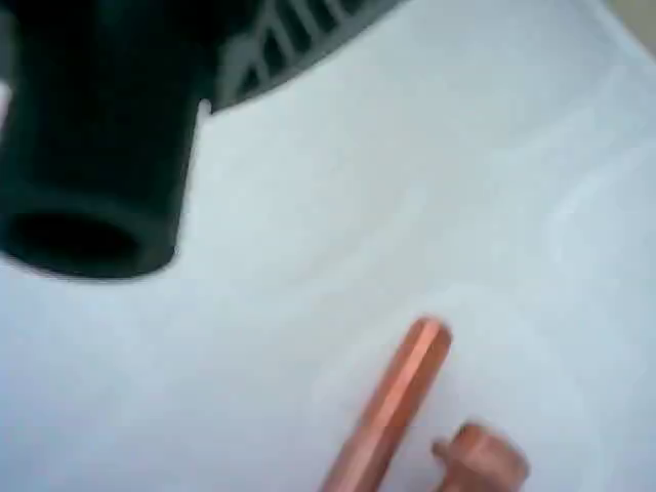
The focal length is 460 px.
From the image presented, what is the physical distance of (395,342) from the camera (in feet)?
0.856

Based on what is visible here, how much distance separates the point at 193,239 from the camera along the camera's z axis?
0.238 metres

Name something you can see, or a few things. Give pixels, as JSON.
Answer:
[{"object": "black sleeve", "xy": [93, 165]}, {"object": "copper-coloured bolt", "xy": [395, 411]}]

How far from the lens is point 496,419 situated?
10.93 inches

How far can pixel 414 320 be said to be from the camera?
258mm
